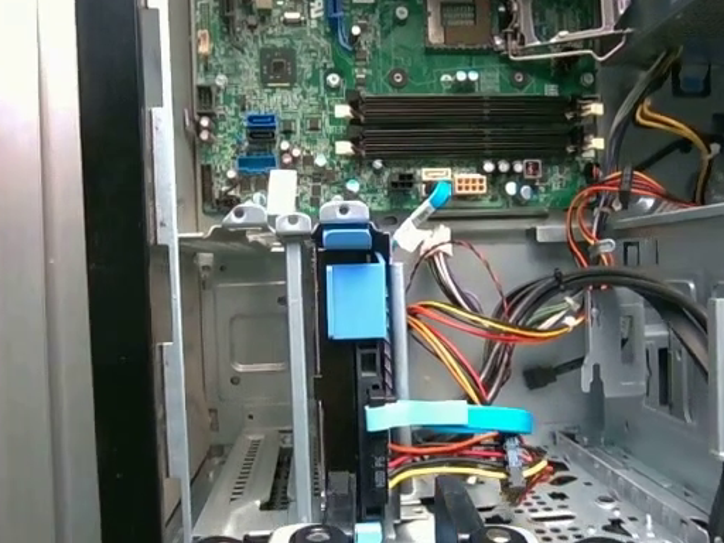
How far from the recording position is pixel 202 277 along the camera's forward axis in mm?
344

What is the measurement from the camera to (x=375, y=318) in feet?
0.647

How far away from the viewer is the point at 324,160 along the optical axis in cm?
33.1

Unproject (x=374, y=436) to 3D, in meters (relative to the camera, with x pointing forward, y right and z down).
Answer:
(0.199, 0.004, 0.059)

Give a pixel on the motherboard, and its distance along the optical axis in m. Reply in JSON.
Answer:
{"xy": [465, 105], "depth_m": 0.338}

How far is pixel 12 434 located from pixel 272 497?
20.2 cm

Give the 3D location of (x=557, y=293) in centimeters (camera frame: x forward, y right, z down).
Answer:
(33.6, 11.8, 1.3)

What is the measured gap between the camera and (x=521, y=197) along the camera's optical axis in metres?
0.341

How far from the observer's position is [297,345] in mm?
199

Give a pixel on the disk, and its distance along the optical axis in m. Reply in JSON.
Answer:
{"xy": [354, 306], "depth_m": 0.197}

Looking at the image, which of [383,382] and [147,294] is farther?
[383,382]

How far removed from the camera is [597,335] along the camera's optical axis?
1.002ft

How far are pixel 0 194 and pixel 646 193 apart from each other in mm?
380

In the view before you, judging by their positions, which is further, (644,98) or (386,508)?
(644,98)

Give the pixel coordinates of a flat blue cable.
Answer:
[450,420]

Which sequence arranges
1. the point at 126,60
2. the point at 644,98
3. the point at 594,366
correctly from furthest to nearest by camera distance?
1. the point at 644,98
2. the point at 594,366
3. the point at 126,60

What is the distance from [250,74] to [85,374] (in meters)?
0.209

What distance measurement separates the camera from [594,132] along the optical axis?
0.336 metres

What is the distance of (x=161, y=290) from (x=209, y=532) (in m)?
0.095

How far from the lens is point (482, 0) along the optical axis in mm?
341
